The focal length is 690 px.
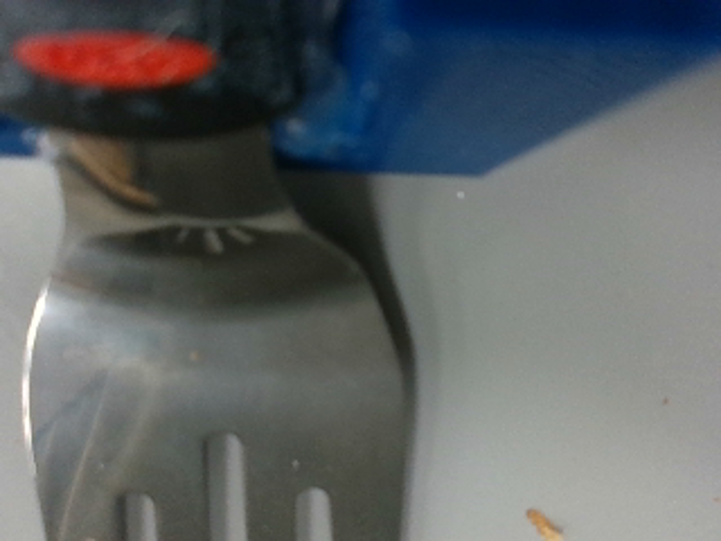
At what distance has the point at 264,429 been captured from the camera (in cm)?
8.0

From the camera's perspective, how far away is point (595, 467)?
8.9 centimetres

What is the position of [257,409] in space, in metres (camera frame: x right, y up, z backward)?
(-0.013, -0.016, -0.079)

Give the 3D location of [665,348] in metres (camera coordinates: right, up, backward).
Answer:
(0.036, -0.010, -0.084)

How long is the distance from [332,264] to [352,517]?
0.032 meters

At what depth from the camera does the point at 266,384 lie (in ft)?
0.255

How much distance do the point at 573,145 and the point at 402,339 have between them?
0.095 ft

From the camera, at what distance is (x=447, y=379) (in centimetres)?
8.3

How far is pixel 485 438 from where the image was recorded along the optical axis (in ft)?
0.283

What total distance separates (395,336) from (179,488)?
1.22 inches

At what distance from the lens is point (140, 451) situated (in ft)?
0.260

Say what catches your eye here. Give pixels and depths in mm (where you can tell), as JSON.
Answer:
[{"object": "metal spatula", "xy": [215, 384], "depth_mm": 77}, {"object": "blue block", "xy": [485, 91]}]

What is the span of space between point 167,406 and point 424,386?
30 millimetres

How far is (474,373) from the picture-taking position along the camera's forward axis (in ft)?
0.272

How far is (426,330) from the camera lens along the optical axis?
81 millimetres
